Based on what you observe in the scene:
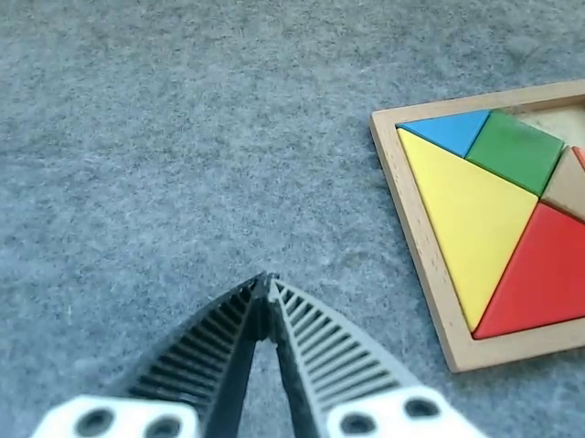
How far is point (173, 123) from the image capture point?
207 millimetres

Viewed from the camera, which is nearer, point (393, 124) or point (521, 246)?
point (521, 246)

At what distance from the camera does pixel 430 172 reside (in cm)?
18.3

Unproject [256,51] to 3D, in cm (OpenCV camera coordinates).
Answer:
(-1.9, -9.2, 22.7)

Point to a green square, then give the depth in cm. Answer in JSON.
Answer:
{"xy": [515, 151], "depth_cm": 18.7}

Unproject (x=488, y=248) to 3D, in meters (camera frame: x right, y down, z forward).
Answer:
(0.079, 0.012, 0.167)

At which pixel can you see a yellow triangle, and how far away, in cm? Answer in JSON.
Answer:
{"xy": [466, 219], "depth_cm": 17.3}

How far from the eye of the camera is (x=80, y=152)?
0.201 metres

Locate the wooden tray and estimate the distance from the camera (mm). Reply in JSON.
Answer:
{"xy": [428, 274], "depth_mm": 164}

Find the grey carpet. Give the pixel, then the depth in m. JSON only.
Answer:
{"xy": [138, 136], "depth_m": 0.204}

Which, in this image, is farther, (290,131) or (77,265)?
(290,131)

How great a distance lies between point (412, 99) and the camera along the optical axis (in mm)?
213

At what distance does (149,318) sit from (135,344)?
11mm

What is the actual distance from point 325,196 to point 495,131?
0.084 meters

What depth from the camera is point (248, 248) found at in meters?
0.178

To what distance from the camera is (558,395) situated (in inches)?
5.99

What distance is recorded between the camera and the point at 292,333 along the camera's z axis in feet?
0.332

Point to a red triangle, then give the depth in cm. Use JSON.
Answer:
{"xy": [539, 283], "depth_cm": 16.1}

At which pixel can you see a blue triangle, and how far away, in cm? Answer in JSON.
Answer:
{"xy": [448, 132], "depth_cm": 19.2}

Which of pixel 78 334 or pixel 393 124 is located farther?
pixel 393 124

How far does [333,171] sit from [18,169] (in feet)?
0.493

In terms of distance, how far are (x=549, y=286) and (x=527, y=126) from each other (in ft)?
0.255

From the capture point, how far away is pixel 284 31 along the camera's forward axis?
0.234 metres
